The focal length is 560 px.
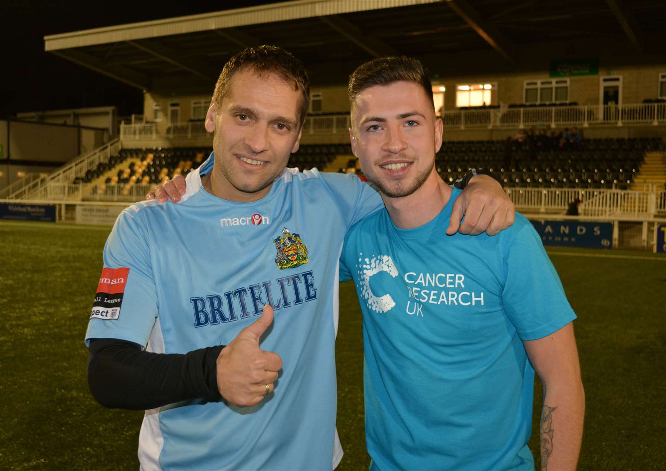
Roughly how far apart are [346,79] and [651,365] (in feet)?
80.3

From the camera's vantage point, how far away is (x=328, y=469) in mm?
2035

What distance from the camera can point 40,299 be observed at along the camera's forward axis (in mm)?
7430

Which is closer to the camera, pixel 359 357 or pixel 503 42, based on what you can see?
pixel 359 357

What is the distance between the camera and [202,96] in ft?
103

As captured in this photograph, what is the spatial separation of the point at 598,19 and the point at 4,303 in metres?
22.2

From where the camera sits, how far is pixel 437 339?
182cm

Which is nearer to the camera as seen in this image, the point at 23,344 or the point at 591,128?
the point at 23,344

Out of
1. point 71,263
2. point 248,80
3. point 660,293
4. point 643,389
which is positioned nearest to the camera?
point 248,80

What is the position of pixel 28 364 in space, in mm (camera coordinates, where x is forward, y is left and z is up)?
(4879, 2655, -1124)

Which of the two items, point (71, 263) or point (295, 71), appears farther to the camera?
point (71, 263)

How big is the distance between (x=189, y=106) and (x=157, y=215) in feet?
105

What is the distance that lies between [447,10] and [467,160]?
5708 millimetres

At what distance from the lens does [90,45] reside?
27281 mm

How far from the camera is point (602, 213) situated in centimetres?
1636

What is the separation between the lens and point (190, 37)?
26031mm

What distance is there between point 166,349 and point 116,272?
1.04 ft

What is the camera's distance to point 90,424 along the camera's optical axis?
367 centimetres

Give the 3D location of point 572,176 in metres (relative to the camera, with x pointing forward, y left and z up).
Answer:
(18.88, -8.08, 1.99)

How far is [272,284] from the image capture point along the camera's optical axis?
1.92 m

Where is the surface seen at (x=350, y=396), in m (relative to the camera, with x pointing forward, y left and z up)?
(4.23, -0.13, -1.22)

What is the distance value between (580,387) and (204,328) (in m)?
1.20

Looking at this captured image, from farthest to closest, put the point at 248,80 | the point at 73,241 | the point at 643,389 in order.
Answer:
the point at 73,241, the point at 643,389, the point at 248,80
